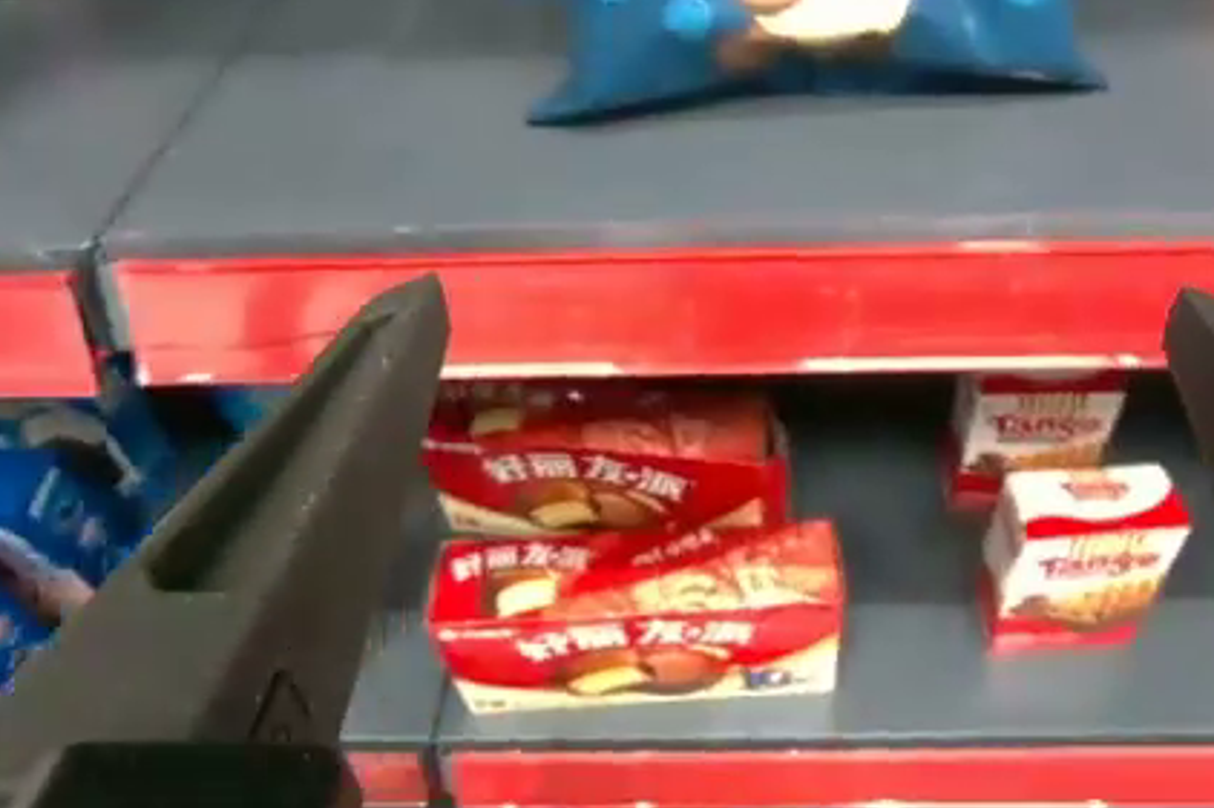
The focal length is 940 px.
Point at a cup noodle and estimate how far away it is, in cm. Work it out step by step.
Pixel: (614, 616)
Endpoints: (433, 629), (841, 606)
Size in pixels = sqrt((841 - 433)^2 + (629 - 606)^2) = 409 px
Physical size ≈ 23.3 cm
Distance = focal length * physical size / size in pixels = 940 * 23.3 / 409 = 53.6 cm
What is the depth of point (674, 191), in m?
0.306
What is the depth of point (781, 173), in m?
0.313
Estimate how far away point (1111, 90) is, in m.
0.345
